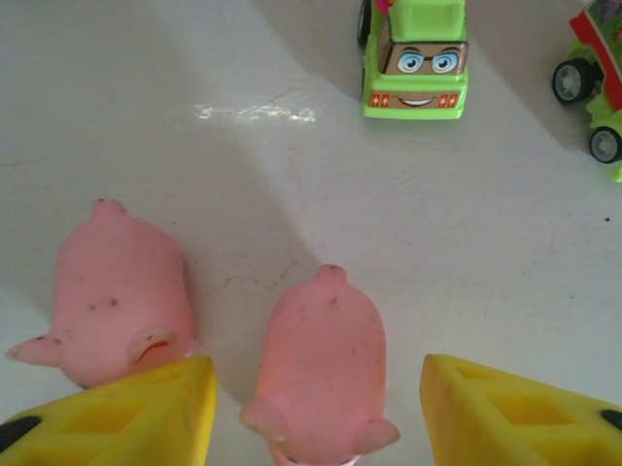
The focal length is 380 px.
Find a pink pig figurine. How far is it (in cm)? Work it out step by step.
Position in the image: (316, 408)
Opposite edges: (259, 377), (385, 358)
Apparent size = √((385 − 259)² + (377 − 358)²) = 127 px
Actual size ≈ 2.9 cm
Distance = focal length × actual size ÷ apparent size = 380 × 2.9 ÷ 127 = 8.7 cm
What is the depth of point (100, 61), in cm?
12.6
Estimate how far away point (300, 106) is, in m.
0.122
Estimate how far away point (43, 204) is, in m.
0.116
